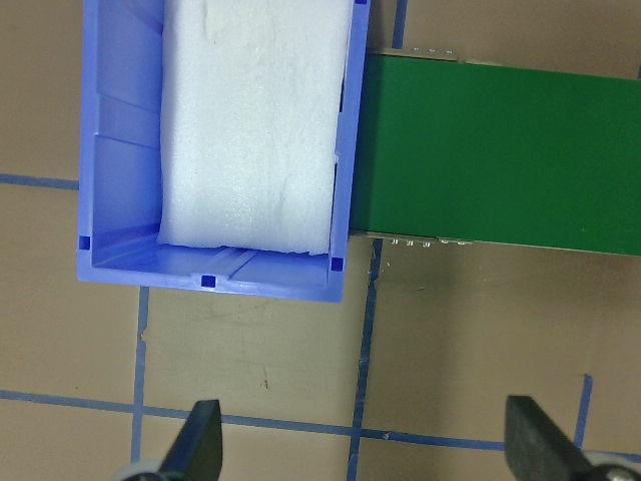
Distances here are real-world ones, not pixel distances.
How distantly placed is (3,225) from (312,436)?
404 millimetres

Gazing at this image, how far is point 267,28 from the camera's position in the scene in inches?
17.15

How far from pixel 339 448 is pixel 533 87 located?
417mm

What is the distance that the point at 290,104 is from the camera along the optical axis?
44.2 centimetres

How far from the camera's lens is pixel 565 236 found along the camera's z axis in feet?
1.374

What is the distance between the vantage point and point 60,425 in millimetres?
525

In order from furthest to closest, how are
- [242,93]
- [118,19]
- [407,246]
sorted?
[407,246] → [242,93] → [118,19]

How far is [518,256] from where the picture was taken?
49.0cm

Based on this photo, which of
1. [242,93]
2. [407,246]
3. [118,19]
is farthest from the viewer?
[407,246]

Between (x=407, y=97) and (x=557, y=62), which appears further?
(x=557, y=62)

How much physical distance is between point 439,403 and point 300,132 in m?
0.324

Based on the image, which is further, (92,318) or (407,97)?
(92,318)

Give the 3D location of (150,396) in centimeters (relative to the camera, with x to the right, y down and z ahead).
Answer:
(-19.7, 17.3, 51.8)

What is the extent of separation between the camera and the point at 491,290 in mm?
495

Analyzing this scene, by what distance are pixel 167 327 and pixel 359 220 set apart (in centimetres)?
24.7

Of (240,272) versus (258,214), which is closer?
(240,272)

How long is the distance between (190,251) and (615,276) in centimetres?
43.7

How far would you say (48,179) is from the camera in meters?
0.490

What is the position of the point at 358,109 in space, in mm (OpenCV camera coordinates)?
(22, -96, 346)

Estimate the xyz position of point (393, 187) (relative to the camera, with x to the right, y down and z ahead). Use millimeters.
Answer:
(57, -46, 416)

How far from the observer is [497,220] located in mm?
418

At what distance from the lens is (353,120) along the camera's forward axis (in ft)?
1.139

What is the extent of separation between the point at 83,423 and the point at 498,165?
51.6cm
